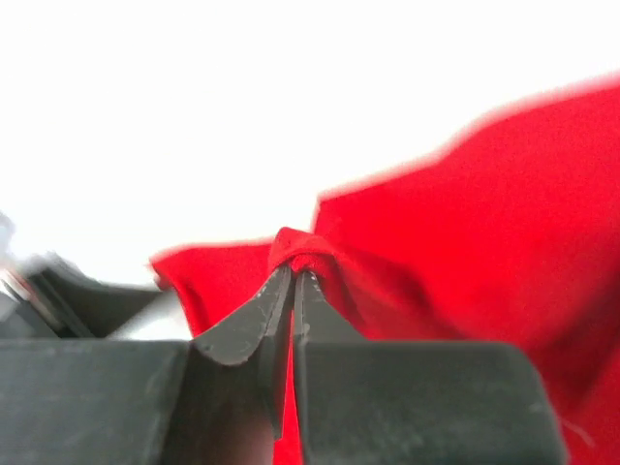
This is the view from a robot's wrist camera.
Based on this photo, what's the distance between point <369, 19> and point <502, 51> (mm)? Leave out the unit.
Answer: 97
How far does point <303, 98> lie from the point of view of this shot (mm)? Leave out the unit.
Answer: 299
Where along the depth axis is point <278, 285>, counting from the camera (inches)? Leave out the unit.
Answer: 4.8
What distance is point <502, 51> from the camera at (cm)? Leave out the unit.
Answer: 19.7
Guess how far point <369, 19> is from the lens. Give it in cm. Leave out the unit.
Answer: 25.4
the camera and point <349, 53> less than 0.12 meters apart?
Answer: No
